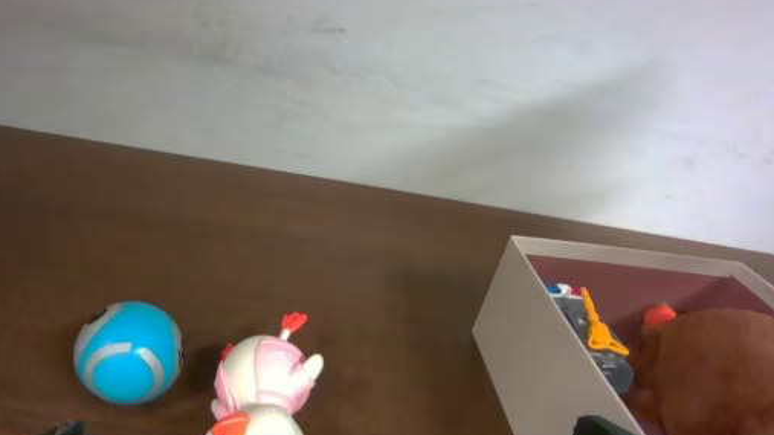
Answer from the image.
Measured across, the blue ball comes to 5.5 cm.
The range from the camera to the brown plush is 30.1 cm.
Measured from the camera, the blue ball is 26.5 cm away.
